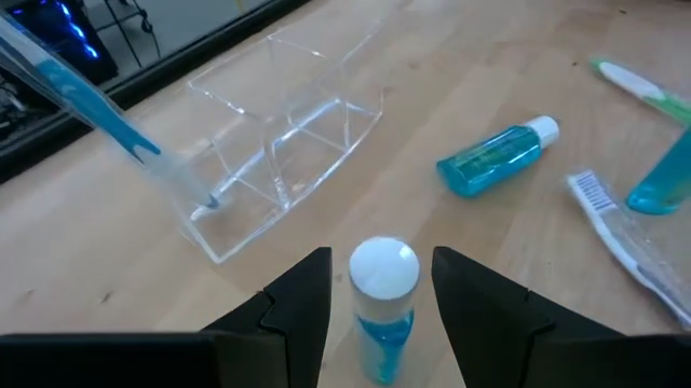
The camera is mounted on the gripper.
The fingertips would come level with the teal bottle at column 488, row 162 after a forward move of 12.8 cm.
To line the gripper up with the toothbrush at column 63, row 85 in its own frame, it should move 12.8 cm to the left and 5.0 cm up.
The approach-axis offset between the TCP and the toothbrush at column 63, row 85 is 5.4 cm.
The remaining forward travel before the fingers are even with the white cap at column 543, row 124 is 15.4 cm.
